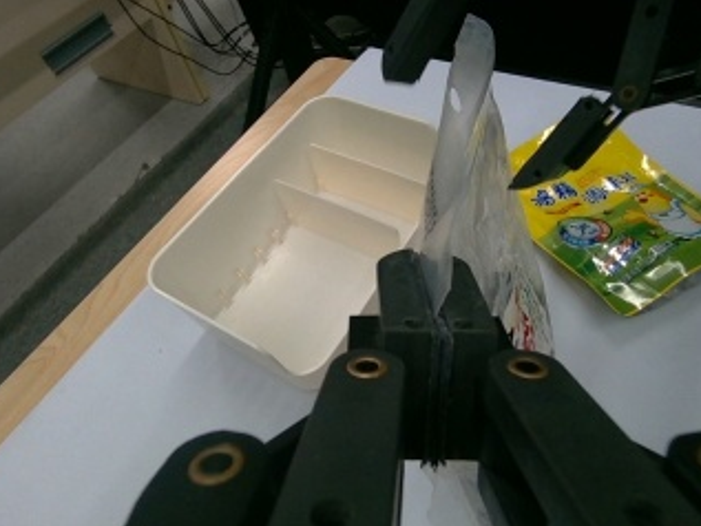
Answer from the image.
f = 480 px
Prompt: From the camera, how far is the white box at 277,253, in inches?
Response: 17.9 inches

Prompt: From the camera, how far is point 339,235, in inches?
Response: 17.1 inches

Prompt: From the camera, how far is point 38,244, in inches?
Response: 55.5 inches

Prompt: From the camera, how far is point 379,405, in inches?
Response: 2.5 inches

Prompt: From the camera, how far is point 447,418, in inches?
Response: 3.1 inches

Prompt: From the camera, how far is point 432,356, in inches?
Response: 3.1 inches

